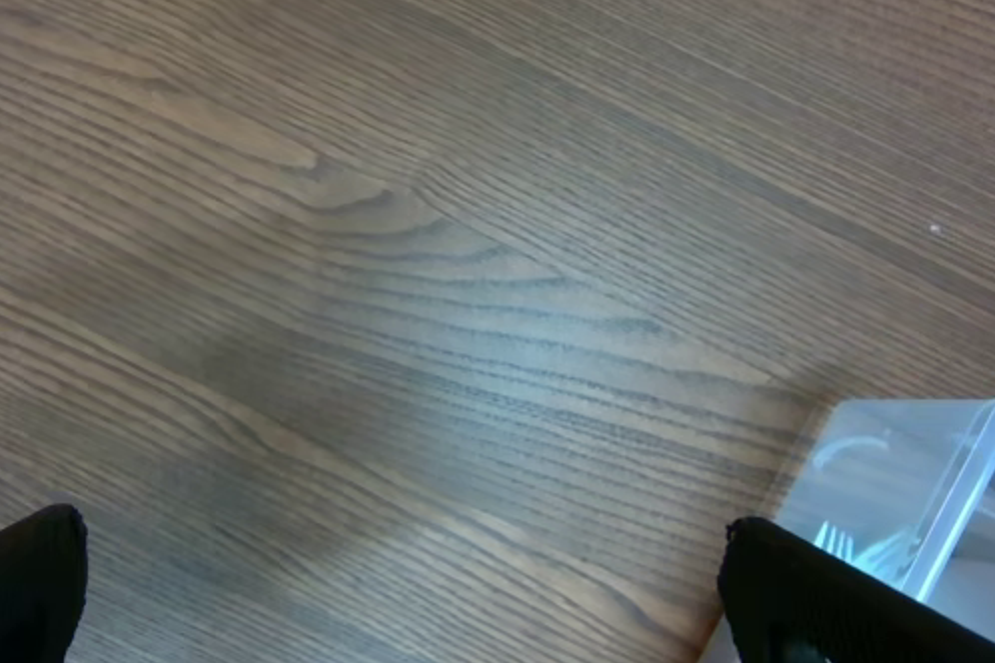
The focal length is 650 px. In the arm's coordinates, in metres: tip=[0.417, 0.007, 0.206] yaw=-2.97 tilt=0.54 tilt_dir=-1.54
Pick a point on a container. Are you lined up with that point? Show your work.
Container: at (916, 498)
Where the gripper would land: (368, 418)
Error right in the picture ≈ 0.202 m
Error up in the picture ≈ -0.023 m
Picture right, in the arm's axes = (cos(yaw), sin(yaw)) = (cos(-2.97), sin(-2.97)) = (-0.985, -0.171)
Picture up, in the arm's axes = (-sin(yaw), cos(yaw)) = (0.171, -0.985)
Move = error right × picture right + error up × picture up = 0.202 × (-0.985, -0.171) + (-0.023) × (0.171, -0.985) = (-0.203, -0.012) m
Target = tip + move = (0.417, 0.007) + (-0.203, -0.012) = (0.214, -0.005) m
Distance to move = √((-0.203)² + (-0.012)²) = 0.203 m
Lined up (within 0.02 m)? 0.203 ≥ 0.02, so no
